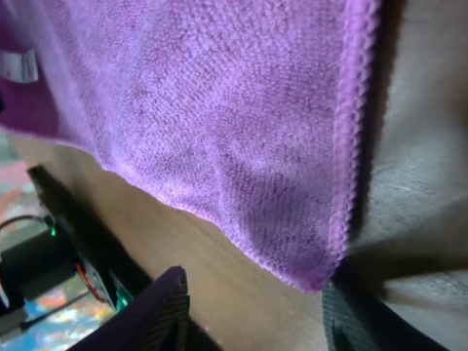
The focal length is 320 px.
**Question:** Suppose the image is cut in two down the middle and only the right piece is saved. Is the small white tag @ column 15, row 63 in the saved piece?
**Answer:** no

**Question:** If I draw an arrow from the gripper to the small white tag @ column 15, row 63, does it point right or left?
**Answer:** left

